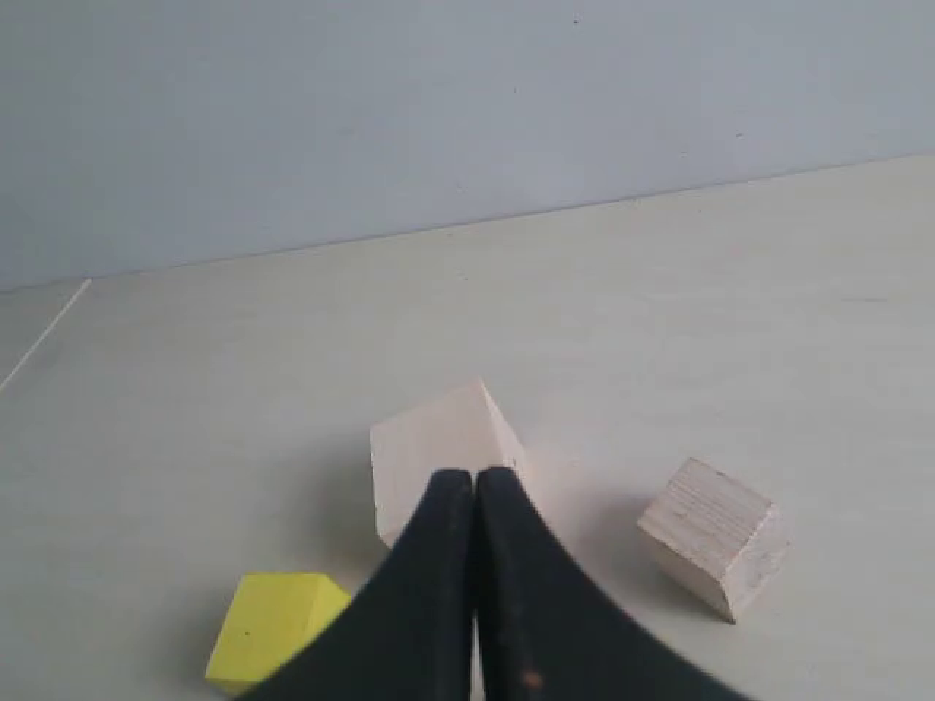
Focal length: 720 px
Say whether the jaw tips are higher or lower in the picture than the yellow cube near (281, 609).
Higher.
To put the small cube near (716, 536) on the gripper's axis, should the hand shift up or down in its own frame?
Down.
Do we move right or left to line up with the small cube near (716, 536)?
Right.
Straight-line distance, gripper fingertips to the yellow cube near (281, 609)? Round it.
14 in.
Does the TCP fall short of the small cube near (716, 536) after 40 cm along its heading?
Nope.
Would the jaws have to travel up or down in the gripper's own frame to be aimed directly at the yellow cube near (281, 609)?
Down.
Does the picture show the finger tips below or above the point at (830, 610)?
Above.
